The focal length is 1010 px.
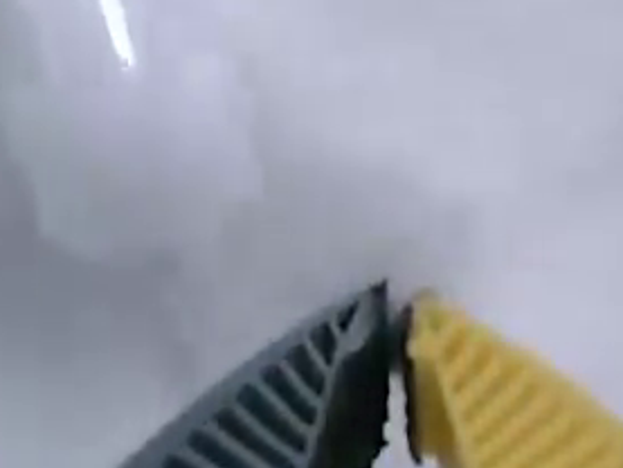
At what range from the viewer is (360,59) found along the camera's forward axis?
0.380 feet

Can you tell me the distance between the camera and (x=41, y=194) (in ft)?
0.43

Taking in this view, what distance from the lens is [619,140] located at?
0.12 meters

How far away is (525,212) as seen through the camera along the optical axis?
0.406 feet

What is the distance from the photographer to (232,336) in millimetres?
139

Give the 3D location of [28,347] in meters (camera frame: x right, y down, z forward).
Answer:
(-0.037, 0.015, 0.144)

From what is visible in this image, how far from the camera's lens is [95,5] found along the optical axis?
4.58 inches

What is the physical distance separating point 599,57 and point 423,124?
22 mm

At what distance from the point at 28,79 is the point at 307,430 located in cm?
5.2

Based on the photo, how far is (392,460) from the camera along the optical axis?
14.8 centimetres

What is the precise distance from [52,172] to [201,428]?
0.04 metres

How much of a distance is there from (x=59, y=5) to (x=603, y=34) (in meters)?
0.06

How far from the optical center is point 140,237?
0.13 meters

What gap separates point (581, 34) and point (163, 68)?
0.05 meters

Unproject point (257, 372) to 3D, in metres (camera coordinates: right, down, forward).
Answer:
(-0.006, 0.015, 0.113)

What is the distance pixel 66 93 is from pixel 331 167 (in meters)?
0.03

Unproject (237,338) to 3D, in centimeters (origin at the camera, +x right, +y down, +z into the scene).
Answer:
(-1.0, 1.4, 13.9)

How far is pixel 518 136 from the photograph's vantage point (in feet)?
0.39
